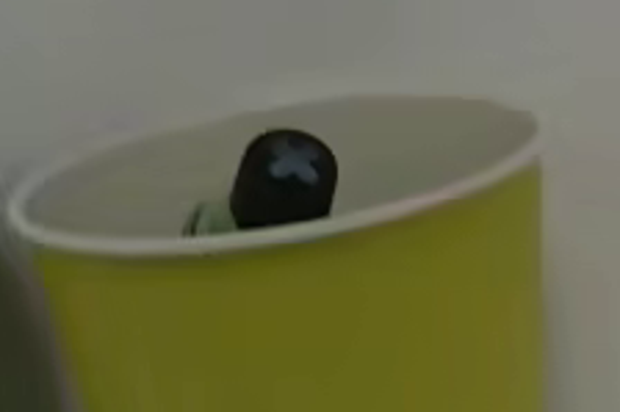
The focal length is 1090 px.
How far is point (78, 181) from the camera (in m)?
0.469
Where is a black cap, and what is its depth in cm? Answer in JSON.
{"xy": [278, 175], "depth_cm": 32.6}
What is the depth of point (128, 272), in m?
0.334
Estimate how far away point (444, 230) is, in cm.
33.9
